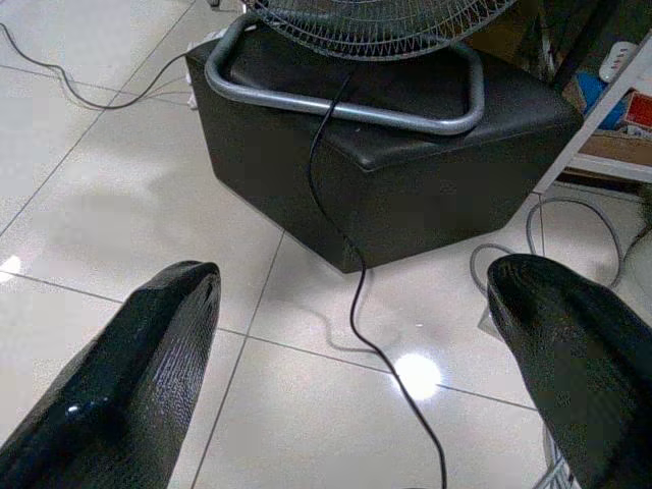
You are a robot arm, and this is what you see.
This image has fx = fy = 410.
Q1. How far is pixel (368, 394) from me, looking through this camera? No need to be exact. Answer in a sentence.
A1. I'd estimate 70 cm.

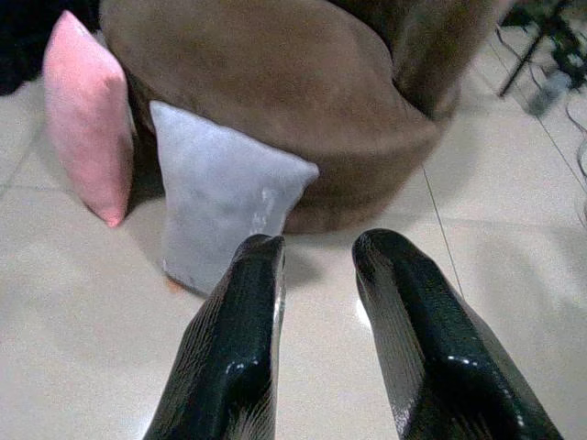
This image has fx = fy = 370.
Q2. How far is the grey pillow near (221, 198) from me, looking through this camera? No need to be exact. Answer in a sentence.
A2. I'd estimate 57 cm.

